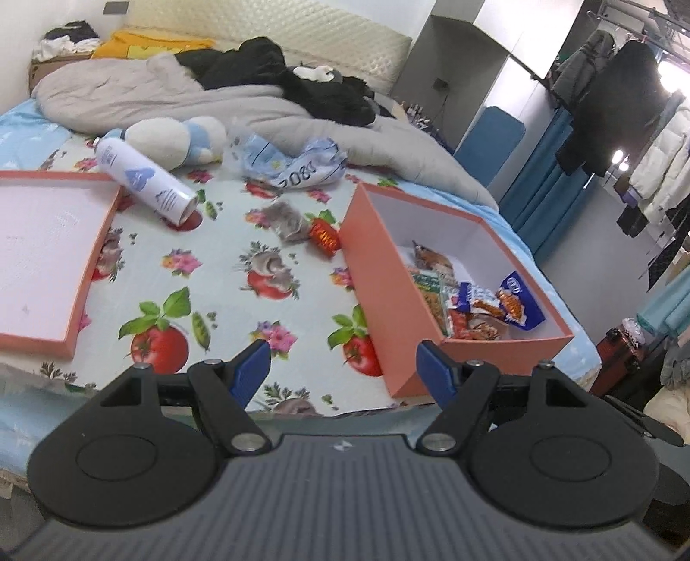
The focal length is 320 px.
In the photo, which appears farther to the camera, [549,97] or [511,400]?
[549,97]

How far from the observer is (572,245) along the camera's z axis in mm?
2009

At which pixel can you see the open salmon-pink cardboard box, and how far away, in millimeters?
(384,297), 418 millimeters

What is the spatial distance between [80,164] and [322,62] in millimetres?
1702

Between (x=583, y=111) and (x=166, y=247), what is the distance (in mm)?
1631

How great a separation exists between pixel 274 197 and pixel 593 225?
2322 millimetres

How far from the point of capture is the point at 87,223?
379 millimetres

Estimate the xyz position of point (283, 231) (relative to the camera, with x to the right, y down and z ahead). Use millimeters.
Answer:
(-101, -68, 535)

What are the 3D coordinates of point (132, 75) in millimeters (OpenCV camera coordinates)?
(-712, -659, 756)

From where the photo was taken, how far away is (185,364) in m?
0.309

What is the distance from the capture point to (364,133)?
2.892 feet

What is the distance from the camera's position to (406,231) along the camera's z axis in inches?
25.12

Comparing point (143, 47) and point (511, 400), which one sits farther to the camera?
point (143, 47)

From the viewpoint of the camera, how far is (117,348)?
0.282 meters

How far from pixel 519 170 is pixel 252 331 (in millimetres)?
2594

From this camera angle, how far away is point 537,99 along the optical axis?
5.844 ft

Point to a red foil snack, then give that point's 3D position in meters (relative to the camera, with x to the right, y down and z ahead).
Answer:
[324,235], at (-0.033, -0.061, 0.542)

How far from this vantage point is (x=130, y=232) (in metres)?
0.409
